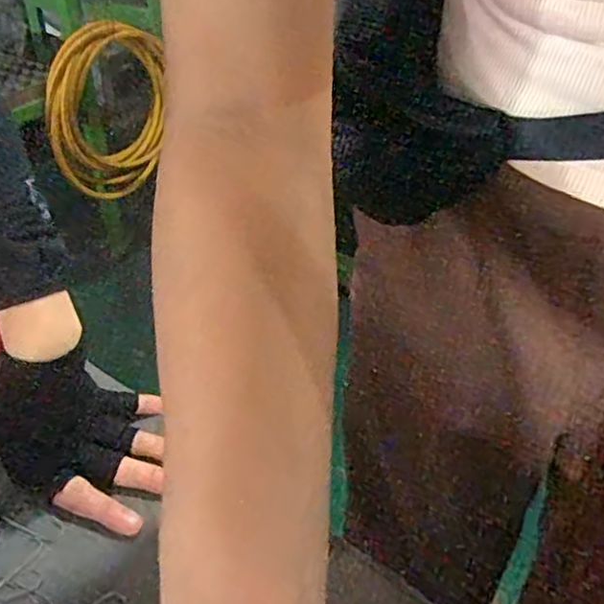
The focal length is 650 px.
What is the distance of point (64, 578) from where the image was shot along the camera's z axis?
0.381 metres

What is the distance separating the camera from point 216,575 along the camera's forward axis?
217 mm

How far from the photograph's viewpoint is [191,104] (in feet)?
0.855

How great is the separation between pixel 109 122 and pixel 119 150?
7.8 cm

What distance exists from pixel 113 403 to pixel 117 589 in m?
0.124

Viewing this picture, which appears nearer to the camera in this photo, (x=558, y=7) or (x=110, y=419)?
(x=558, y=7)

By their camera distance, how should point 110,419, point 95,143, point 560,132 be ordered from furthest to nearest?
point 95,143
point 110,419
point 560,132

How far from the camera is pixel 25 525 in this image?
1.316 ft

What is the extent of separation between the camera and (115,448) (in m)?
0.454

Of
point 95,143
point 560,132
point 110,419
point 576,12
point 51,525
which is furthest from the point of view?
point 95,143

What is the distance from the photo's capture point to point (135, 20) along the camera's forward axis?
135.0 centimetres

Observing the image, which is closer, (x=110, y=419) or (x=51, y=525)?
(x=51, y=525)

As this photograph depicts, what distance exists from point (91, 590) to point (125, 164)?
4.022 ft

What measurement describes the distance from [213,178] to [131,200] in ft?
4.322

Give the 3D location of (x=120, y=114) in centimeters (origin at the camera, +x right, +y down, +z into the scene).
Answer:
(-41.5, -42.8, 140.0)

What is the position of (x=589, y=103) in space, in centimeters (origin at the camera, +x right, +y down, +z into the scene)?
(12.8, -9.2, 30.7)

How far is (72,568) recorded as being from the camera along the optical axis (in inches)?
15.16

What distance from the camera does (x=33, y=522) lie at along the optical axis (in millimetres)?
403

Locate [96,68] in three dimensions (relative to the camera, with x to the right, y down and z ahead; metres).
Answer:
(-0.434, -0.492, 1.274)

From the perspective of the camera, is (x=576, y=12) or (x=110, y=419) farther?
(x=110, y=419)

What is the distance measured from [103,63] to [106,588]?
117.7 centimetres

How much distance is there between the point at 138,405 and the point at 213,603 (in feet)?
0.884

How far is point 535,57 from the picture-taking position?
31.3cm
